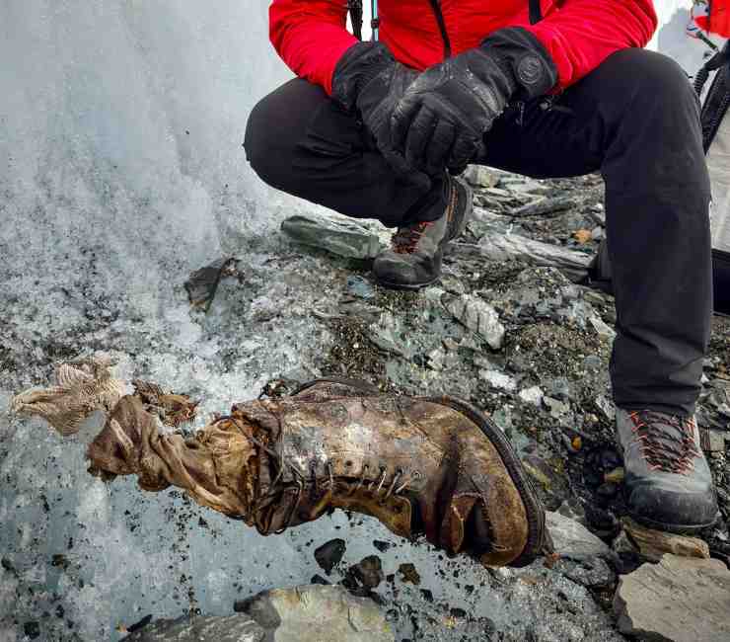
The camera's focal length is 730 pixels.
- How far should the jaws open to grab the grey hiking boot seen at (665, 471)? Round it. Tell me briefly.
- Edge to edge, the grey hiking boot seen at (665, 471) spans 10 centimetres.
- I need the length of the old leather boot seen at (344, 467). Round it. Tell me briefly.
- A ruler laid along the old leather boot seen at (344, 467) would read about 45 centimetres.
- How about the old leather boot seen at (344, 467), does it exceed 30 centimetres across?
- no
